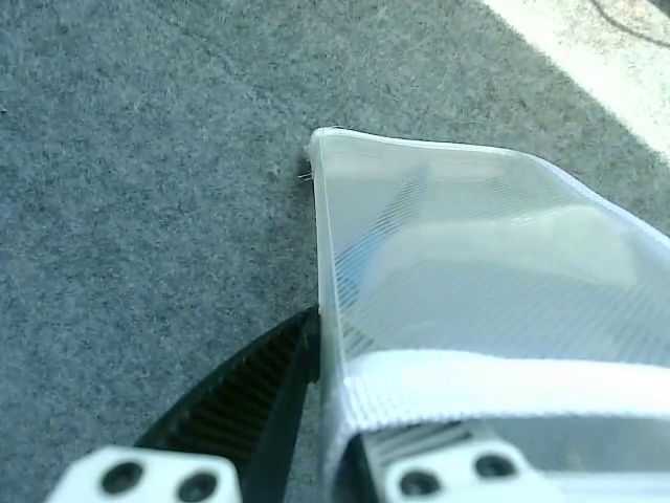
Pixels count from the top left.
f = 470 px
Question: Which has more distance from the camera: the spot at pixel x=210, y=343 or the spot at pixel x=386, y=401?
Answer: the spot at pixel x=210, y=343

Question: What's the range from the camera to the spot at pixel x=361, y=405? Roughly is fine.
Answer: 95 mm

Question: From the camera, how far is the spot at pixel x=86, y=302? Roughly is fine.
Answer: 278 mm

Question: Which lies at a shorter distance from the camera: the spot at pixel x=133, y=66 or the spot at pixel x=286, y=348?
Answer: the spot at pixel x=286, y=348

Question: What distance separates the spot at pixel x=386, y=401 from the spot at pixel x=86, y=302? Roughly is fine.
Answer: 240 mm

